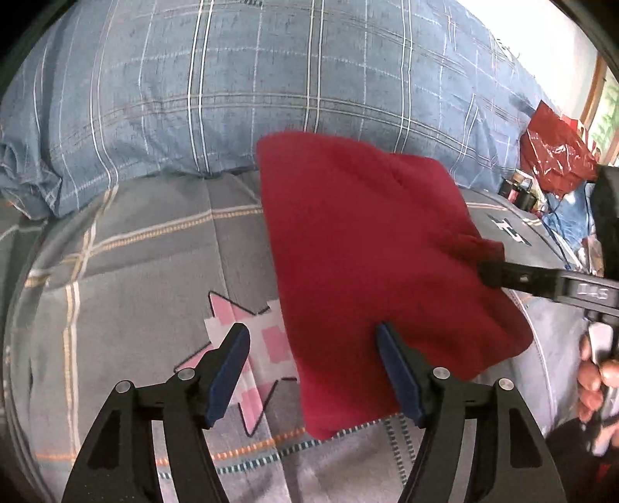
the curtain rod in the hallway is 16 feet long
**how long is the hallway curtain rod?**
the hallway curtain rod is 16 feet long.

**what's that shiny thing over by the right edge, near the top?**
it looks like a shiny red plastic bag or wrapper.

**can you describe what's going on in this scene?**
a red cushion or folded piece of cloth is sitting on a grey bedspread with stitched lines and a pink star-like patch, in front of a big blue plaid pillow. black gripper fingers reach in from the bottom, and another black tool comes in from the right with someone's hand beside it. there's also a shiny red bag and some small items in the background on the right.

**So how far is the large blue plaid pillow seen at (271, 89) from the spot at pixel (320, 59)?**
I'd say 8.5 centimetres.

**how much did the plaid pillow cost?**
i can't tell what the pillow cost from a photo.

